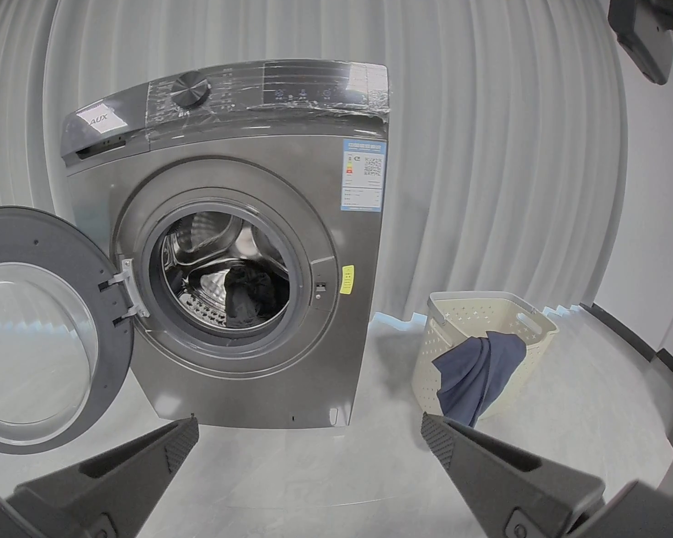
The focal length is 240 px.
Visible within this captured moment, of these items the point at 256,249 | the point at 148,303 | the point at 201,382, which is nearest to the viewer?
the point at 148,303

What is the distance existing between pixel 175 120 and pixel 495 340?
0.727 m

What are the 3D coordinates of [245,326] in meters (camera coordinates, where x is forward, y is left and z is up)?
(0.532, 0.218, -0.136)

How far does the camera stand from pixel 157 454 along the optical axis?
0.051 m

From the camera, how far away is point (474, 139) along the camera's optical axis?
87.4 centimetres

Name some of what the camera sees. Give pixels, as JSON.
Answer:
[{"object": "round door", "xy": [17, 326]}]

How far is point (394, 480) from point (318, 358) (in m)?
0.396

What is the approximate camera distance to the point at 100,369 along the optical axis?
0.957ft

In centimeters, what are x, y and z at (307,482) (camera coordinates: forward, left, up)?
(44.0, 5.7, -52.3)

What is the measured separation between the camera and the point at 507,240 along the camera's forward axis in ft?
3.680

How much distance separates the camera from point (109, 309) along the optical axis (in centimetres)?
31.2

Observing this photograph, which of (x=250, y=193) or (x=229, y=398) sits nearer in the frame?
(x=250, y=193)

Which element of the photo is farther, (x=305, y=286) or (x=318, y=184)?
(x=305, y=286)

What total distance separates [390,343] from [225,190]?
914mm

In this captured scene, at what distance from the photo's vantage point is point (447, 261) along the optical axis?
42.27 inches

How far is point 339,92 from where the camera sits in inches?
12.14

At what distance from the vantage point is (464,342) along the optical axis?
19.29 inches

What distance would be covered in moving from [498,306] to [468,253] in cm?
38.0
